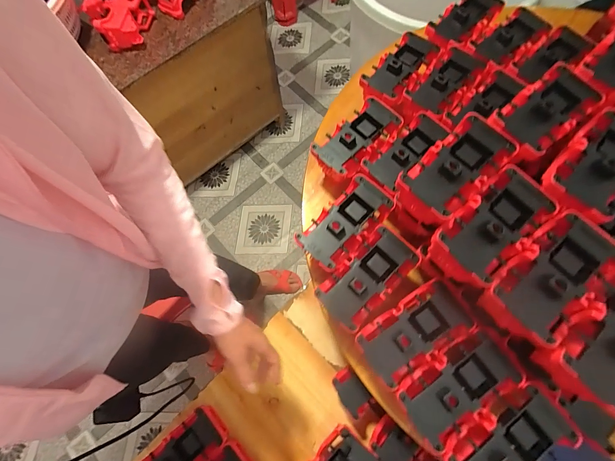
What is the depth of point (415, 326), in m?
0.386
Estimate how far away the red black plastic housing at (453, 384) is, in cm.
39.0
